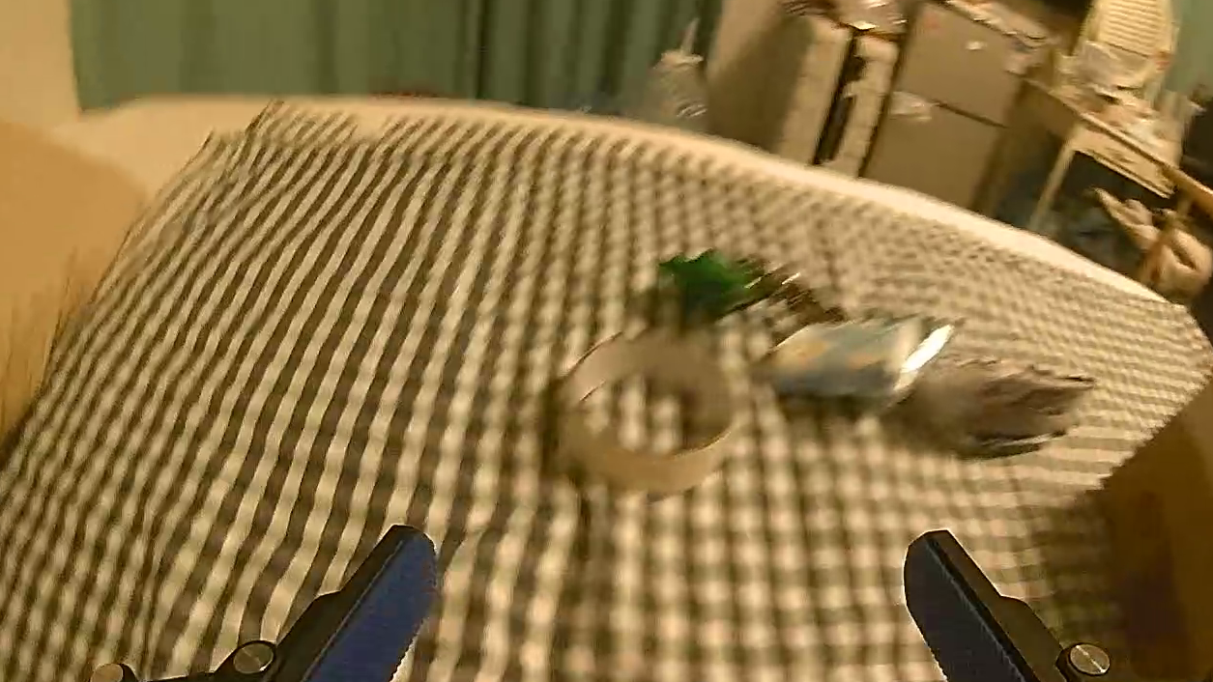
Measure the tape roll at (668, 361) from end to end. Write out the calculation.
Real size ≈ 8.7 cm
Edge pixels: (560, 412), (734, 412)
Apparent size = 734 - 560 = 174 px
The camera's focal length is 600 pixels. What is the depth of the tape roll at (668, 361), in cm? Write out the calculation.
Depth = focal length × real size / apparent size = 600 × 8.7 / 174 = 30.0 cm
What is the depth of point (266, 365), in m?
0.274
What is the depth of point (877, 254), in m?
0.450
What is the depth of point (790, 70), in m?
1.590
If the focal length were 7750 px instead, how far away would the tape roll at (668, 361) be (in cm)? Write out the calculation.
Depth = focal length × real size / apparent size = 7750 × 8.7 / 174 = 387.5 cm
